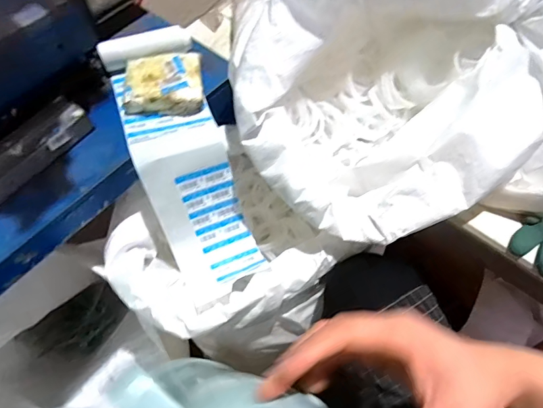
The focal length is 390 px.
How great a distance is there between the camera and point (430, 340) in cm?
23.3

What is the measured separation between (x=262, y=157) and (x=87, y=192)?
0.22m

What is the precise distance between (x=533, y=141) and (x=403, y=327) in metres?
0.35

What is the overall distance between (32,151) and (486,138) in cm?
53.5

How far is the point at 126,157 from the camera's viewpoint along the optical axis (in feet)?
1.68

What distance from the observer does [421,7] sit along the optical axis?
1.645ft

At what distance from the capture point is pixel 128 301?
1.721 ft

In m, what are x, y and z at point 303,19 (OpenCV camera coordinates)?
(0.040, -0.211, 0.483)

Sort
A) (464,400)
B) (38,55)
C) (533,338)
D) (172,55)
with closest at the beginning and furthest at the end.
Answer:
(464,400), (38,55), (172,55), (533,338)

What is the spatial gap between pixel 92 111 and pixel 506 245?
1.892 ft

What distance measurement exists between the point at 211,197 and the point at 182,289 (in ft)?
0.42

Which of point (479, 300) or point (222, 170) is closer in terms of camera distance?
point (222, 170)

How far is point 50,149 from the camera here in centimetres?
50.2

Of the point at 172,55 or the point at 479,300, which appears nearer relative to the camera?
the point at 172,55

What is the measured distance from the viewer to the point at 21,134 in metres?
0.51

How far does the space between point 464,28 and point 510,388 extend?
476 mm

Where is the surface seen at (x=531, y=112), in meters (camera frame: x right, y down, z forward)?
(0.317, -0.110, 0.469)

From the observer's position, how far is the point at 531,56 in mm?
480

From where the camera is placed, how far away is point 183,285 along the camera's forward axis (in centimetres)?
52.0

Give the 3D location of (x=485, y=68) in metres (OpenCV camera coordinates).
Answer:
(0.255, -0.159, 0.469)

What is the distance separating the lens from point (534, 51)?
1.585 ft

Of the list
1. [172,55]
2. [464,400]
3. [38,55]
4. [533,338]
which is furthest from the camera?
[533,338]

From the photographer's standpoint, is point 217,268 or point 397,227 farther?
point 217,268
